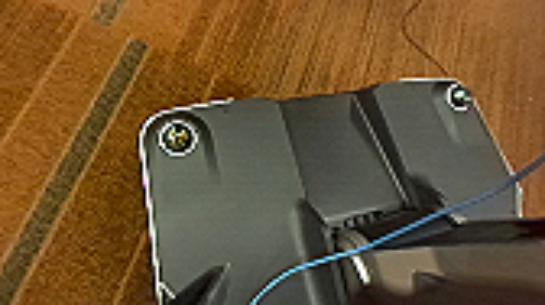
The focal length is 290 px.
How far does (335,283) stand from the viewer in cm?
40.3

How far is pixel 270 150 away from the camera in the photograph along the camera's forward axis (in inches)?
18.26

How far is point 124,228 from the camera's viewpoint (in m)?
0.650

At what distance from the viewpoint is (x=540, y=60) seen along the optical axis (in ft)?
3.694

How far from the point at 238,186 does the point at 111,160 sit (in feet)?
1.287

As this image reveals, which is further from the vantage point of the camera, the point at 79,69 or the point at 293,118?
the point at 79,69

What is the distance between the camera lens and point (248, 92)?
31.23 inches

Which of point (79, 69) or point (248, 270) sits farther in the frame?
point (79, 69)

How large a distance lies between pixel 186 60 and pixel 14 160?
43.9 cm

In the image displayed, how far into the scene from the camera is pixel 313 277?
414 millimetres

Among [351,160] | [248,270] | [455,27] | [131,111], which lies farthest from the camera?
[455,27]

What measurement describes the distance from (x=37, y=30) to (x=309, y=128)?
0.690m

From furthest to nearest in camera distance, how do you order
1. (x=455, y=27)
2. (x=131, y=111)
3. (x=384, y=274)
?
(x=455, y=27), (x=131, y=111), (x=384, y=274)

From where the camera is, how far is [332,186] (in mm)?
497

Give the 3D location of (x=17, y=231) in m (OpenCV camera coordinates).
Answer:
(-0.534, 0.167, 0.617)

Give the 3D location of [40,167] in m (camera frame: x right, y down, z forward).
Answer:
(-0.501, 0.031, 0.637)

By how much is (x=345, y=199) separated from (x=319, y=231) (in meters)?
0.090

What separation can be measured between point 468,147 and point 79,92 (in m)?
0.834

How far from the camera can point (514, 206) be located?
21.39 inches

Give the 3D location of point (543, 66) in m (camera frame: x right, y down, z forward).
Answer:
(1.036, -0.330, 1.123)

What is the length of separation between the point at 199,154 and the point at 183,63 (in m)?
0.418

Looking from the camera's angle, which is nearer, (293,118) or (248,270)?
(248,270)

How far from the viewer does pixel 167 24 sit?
0.781 meters
